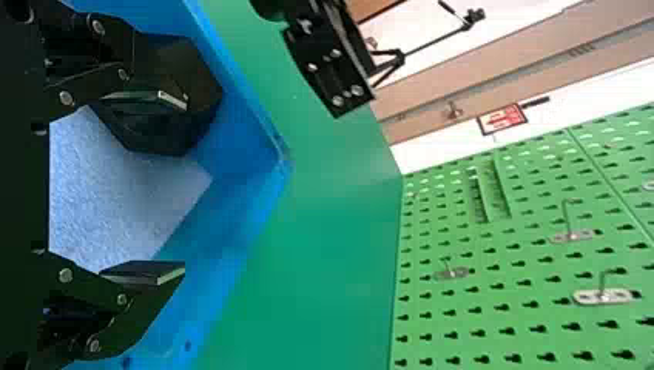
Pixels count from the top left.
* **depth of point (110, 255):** 24.4 centimetres
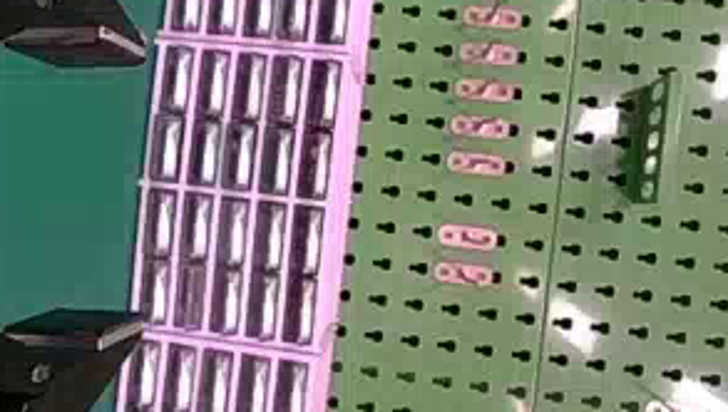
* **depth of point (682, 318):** 69.4 centimetres
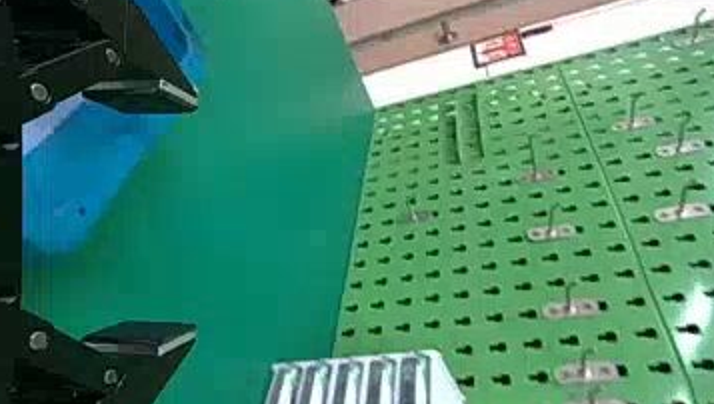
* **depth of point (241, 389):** 49.9 centimetres
